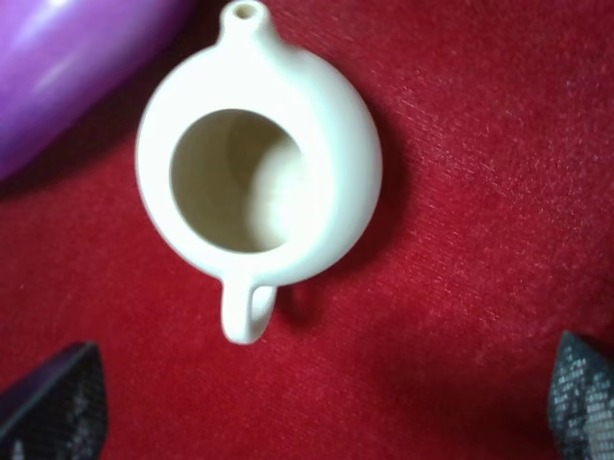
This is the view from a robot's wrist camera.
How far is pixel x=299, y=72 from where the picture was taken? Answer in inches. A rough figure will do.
7 in
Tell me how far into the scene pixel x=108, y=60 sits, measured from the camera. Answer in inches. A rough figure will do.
8 in
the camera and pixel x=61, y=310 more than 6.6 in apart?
Yes
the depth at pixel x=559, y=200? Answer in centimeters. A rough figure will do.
22 cm
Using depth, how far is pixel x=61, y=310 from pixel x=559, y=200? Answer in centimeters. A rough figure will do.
23 cm
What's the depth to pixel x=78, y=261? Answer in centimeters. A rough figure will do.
27 cm
